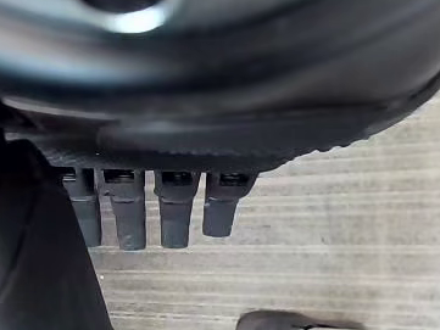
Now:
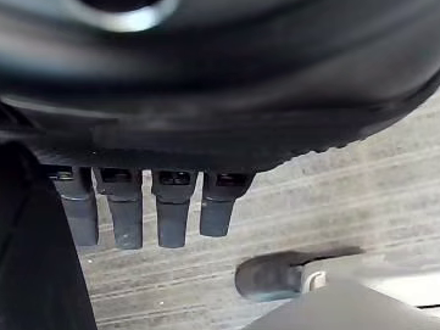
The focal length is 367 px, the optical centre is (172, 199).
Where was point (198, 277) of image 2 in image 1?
[200, 316]
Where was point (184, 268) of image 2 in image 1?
[189, 304]
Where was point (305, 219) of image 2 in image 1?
[315, 285]
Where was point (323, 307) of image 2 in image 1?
out of view
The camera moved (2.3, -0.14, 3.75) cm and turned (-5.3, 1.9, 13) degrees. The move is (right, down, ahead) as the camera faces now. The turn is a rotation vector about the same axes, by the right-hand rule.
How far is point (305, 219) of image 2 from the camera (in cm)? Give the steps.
Match in image 1: (315, 285)
Lens distortion: small
With the camera's turn undone = (315, 285) rotated by (5.3, -1.9, -13) degrees = (311, 217)
Parallax in x = 311 - 305 = 6 px, too small to triangulate
Estimated depth ≈ 57.4 cm
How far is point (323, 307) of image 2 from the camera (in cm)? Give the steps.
Match in image 1: out of view, so can't triangulate
Estimated depth ≈ 20.3 cm
